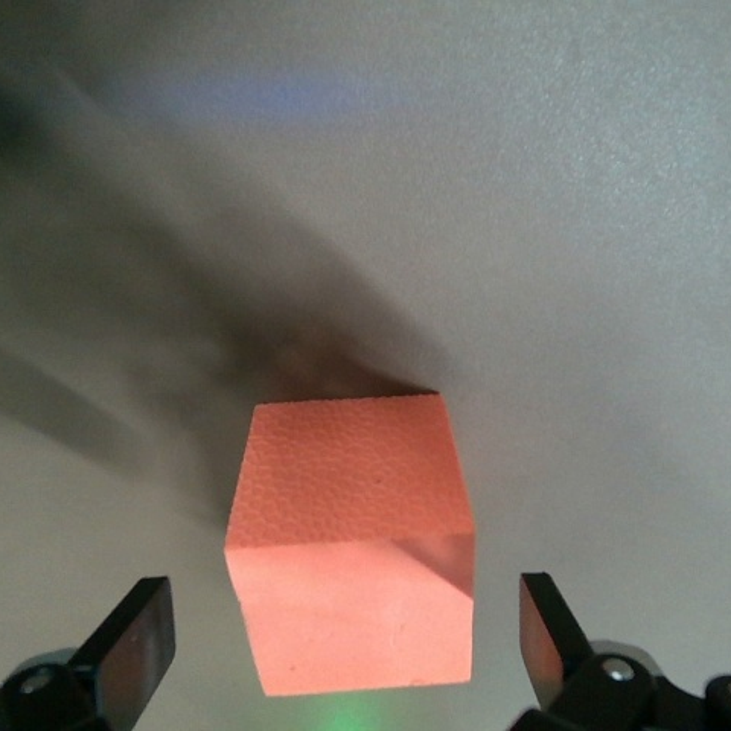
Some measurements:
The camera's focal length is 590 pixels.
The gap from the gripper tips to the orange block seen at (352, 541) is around 3.8 cm.
